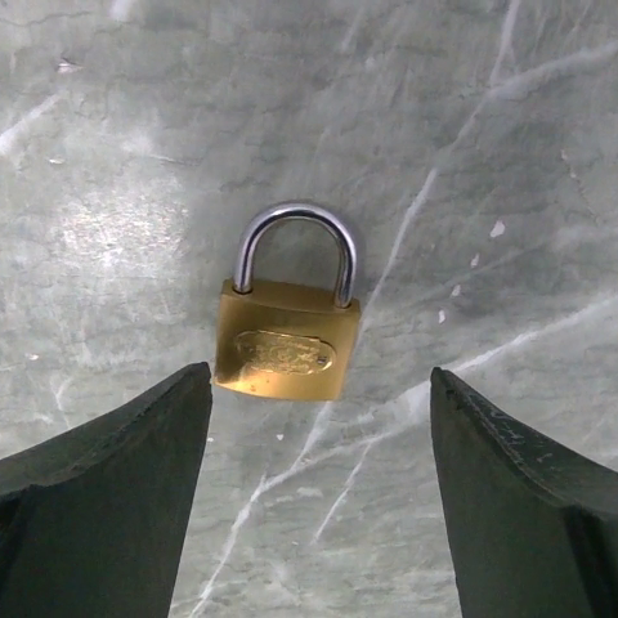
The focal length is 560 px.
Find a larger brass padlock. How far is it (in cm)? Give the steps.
Pixel: (289, 325)
Edges: (281, 398), (299, 203)
Span in pixels = √((299 - 281)² + (398 - 203)²) = 196 px
True span ≈ 5.3 cm
Distance = focal length · true span / span in pixels = 560 · 5.3 / 196 = 15.1 cm
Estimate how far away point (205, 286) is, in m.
0.152
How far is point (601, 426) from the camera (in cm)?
18.8
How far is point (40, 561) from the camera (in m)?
0.066
